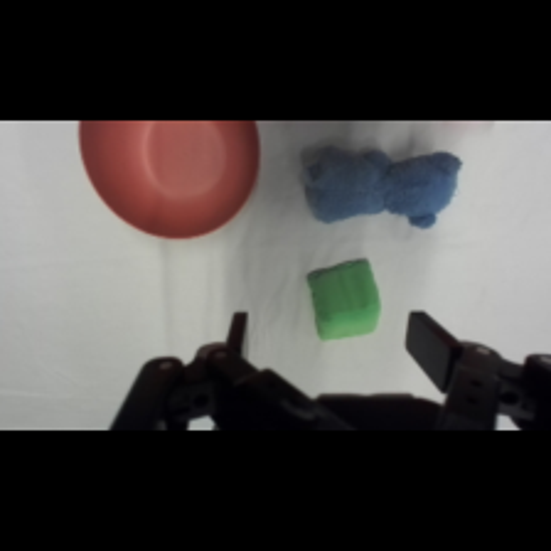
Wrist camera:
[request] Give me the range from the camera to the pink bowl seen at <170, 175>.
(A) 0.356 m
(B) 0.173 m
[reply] A
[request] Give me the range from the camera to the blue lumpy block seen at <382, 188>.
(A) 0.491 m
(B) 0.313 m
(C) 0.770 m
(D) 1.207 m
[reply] B
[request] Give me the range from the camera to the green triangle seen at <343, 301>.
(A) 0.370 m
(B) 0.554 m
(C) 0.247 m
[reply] A
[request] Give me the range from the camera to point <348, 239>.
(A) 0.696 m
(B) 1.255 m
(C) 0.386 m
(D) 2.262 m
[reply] C
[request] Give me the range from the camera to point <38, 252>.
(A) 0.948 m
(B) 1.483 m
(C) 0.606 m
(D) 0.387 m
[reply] D
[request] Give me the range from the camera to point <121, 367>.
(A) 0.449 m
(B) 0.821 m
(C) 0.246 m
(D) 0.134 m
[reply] A
